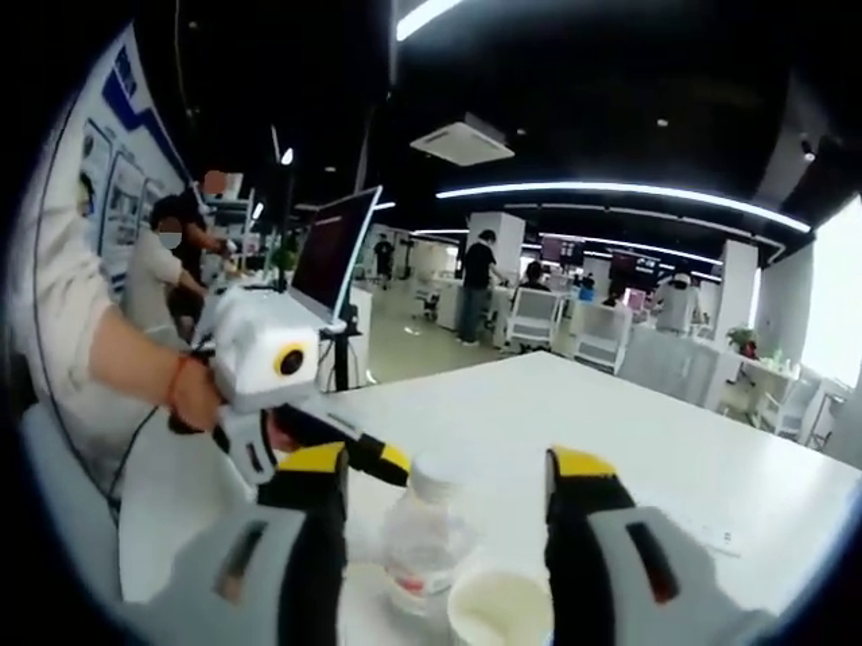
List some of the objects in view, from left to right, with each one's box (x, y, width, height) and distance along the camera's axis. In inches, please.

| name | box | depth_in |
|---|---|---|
| computer monitor | [291, 187, 90, 135] | 19.9 |
| clear plastic bottle | [383, 454, 94, 162] | 4.6 |
| white office chair | [411, 275, 28, 45] | 193.2 |
| white office chair | [505, 288, 58, 58] | 107.0 |
| white office chair | [572, 304, 61, 70] | 85.0 |
| computer monitor | [609, 252, 51, 39] | 104.0 |

